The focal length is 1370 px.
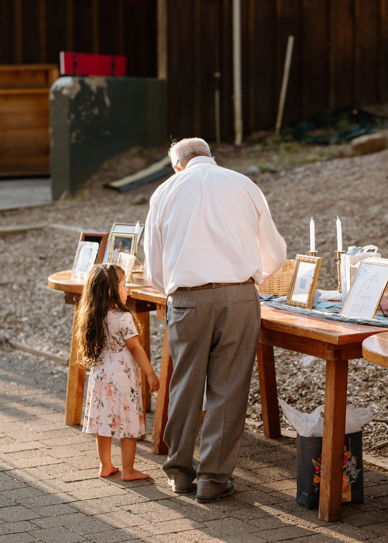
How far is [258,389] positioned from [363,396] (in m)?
1.05

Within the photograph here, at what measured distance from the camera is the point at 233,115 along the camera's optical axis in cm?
2428

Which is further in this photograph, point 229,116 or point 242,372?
point 229,116

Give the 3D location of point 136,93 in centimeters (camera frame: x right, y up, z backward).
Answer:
(-93, 291, -2237)

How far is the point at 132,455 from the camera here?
24.0 ft

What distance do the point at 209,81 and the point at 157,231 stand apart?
17.2m

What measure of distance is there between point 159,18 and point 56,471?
51.9 ft

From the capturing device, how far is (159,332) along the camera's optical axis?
12.5m

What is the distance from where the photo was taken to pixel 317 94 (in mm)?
24937

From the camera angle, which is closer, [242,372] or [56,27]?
[242,372]

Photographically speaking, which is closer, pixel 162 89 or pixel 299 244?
pixel 299 244

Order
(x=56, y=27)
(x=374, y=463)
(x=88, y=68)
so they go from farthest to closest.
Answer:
(x=56, y=27) → (x=88, y=68) → (x=374, y=463)

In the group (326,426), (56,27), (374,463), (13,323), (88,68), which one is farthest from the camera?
(56,27)

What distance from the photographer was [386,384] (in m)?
9.29

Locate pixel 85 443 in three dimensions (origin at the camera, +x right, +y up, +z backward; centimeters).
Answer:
(-66, -105, -836)

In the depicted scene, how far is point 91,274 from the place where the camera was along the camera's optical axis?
7.21 metres

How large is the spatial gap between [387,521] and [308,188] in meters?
11.1

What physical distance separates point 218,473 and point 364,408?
832 millimetres

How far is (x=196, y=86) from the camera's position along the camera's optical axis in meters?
23.4

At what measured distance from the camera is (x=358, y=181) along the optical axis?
1672 centimetres

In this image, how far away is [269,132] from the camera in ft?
79.7

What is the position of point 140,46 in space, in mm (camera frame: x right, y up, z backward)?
(-1023, 4329, -26312)

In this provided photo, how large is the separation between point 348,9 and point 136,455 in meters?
17.8
